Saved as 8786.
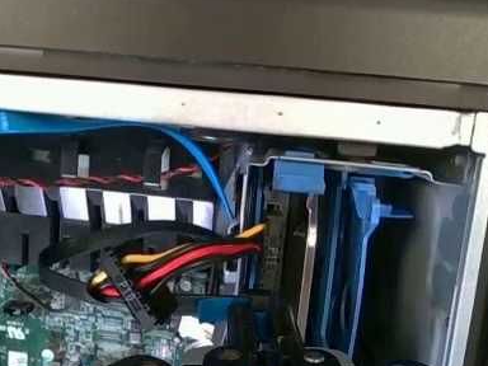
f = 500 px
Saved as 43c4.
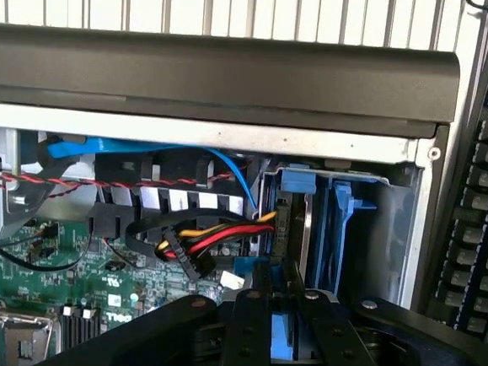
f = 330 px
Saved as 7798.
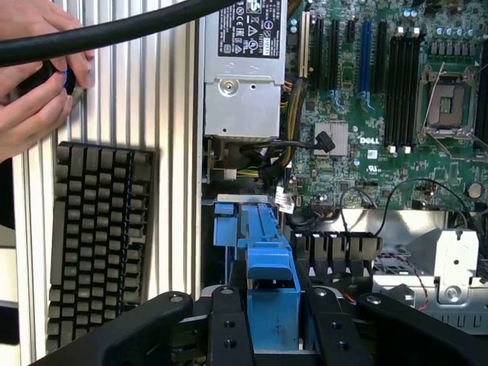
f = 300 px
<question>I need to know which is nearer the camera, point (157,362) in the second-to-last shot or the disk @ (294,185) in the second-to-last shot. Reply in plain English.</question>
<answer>Point (157,362) in the second-to-last shot is the nearer one.</answer>
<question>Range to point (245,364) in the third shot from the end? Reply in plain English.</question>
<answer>I'd estimate 10.3 cm.</answer>
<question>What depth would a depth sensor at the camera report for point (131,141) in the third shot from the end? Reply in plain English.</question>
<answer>Estimated at 21.8 cm.</answer>
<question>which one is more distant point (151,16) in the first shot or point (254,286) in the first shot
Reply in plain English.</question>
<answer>That would be point (254,286) in the first shot.</answer>
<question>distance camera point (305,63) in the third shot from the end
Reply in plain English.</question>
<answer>The camera is 14.1 cm from point (305,63) in the third shot from the end.</answer>
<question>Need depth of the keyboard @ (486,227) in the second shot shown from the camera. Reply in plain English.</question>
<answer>That's 27.3 cm.</answer>
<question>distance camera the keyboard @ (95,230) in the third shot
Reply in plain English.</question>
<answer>Approximately 39.6 cm.</answer>
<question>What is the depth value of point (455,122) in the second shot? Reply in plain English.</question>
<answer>29.3 cm.</answer>
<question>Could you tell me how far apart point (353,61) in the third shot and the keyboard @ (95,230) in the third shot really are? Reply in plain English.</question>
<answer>~40.8 cm</answer>
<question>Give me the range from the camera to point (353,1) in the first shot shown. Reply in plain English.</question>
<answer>I'd estimate 14.0 cm.</answer>
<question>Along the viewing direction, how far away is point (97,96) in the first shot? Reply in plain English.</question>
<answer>Roughly 14.7 cm.</answer>
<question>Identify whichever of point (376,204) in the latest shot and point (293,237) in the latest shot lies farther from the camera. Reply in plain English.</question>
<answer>Point (376,204) in the latest shot is further.</answer>
